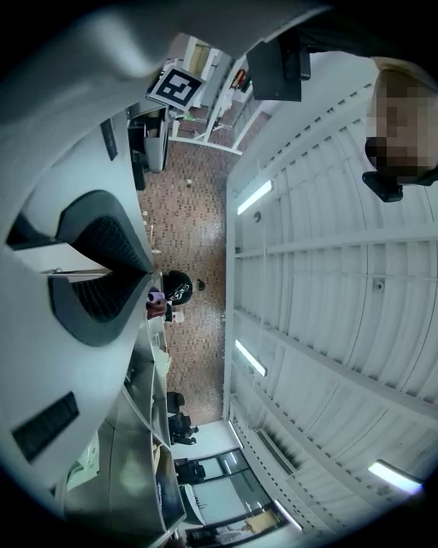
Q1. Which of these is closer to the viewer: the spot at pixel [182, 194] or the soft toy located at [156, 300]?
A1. soft toy located at [156, 300]

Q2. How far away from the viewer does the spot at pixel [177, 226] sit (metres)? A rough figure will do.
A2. 3.4

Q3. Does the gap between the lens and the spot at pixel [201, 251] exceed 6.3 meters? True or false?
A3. false

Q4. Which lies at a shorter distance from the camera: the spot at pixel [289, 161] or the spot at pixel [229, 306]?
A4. spot at pixel [289, 161]

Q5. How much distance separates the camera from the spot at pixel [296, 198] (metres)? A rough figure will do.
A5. 1.9

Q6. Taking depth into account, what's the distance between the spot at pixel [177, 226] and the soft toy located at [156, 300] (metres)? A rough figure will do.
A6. 3.3

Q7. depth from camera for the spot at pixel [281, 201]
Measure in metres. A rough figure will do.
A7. 2.3

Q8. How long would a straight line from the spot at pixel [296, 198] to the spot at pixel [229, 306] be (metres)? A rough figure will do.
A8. 3.2

